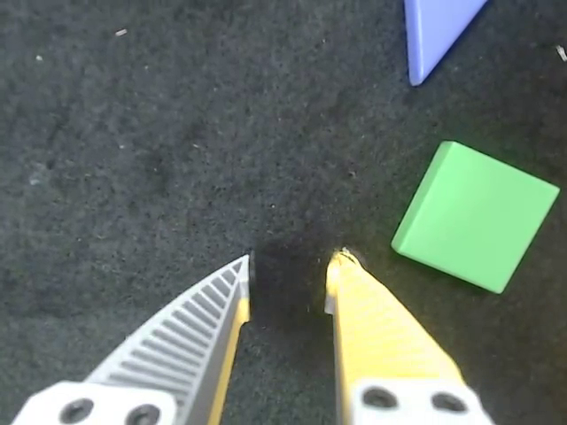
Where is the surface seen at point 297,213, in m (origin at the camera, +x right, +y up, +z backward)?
(0.008, -0.002, -0.138)

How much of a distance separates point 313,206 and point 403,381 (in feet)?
0.229

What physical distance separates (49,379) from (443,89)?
17.4cm

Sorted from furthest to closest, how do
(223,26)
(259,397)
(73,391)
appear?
(259,397)
(223,26)
(73,391)

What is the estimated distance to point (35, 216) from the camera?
0.463ft

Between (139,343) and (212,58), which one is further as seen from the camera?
(212,58)

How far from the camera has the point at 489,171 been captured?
12.5cm

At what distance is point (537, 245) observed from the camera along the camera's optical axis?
0.446ft

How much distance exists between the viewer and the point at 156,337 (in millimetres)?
95

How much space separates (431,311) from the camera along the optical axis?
14.3cm

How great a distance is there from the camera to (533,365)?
146 millimetres

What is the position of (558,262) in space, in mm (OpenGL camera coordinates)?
(95, -18, -134)

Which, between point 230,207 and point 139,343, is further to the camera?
point 230,207

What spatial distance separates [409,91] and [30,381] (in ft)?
0.566

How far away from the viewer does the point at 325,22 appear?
4.87 inches

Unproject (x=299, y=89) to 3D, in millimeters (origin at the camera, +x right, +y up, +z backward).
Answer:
(8, 38, -129)

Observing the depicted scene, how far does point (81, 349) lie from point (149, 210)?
6.0cm

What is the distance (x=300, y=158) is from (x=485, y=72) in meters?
0.063

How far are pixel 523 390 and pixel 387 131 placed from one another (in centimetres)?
10.9

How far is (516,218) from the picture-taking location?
0.418 feet

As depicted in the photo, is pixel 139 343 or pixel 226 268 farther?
pixel 226 268

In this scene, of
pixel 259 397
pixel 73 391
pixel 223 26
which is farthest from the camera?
pixel 259 397

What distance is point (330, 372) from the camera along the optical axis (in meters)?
0.149
